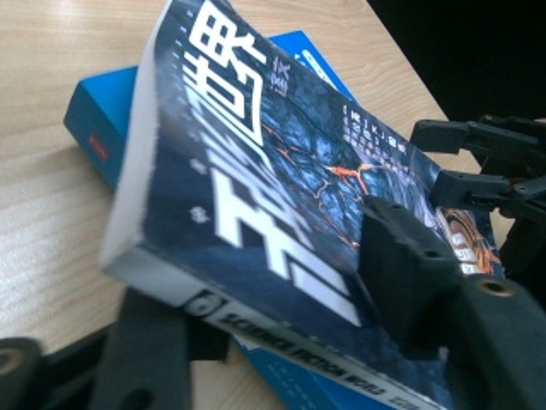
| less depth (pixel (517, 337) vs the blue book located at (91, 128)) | Pixel (517, 337). |
